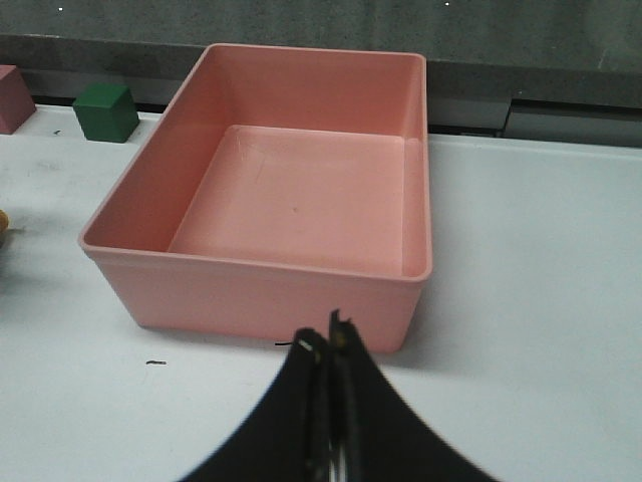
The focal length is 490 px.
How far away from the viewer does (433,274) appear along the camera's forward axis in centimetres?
44.5

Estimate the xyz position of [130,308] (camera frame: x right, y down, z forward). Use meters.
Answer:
(-0.145, 0.061, 0.384)

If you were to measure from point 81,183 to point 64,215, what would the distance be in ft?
0.164

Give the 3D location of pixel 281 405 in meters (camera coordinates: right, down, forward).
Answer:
(-0.006, 0.028, 0.080)

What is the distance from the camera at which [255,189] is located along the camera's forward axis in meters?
0.526

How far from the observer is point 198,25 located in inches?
23.76

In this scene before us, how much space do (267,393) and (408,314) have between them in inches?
10.67

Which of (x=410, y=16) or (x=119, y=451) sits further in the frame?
(x=410, y=16)

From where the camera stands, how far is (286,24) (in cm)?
60.7

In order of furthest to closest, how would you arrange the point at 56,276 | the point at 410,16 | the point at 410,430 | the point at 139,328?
the point at 410,16, the point at 56,276, the point at 139,328, the point at 410,430

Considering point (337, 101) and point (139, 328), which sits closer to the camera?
point (139, 328)

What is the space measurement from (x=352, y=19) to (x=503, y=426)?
487mm

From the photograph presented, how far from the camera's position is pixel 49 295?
431mm

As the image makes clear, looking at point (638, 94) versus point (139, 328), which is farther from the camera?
point (638, 94)

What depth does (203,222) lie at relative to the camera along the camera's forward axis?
0.489m

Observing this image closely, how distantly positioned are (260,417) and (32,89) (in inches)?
27.84

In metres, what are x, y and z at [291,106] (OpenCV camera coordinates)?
(-0.031, -0.145, 0.584)

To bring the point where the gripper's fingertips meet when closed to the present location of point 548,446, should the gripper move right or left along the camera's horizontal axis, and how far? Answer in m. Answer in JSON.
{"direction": "right", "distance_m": 0.153}

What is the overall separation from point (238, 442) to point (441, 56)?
541 millimetres

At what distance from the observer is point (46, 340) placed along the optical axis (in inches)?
15.69

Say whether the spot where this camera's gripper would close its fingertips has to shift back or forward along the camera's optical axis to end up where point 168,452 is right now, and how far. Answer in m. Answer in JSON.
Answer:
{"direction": "forward", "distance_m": 0.219}

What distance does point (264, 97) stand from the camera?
58.0 cm

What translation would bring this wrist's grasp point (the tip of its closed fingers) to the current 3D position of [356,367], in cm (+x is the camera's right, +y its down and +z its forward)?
(0.4, -0.6, -2.5)

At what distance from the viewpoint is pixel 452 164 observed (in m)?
0.560

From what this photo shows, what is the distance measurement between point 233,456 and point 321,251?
39.5cm

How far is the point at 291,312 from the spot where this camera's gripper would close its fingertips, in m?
0.244

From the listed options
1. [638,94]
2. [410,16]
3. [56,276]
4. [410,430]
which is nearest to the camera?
[410,430]
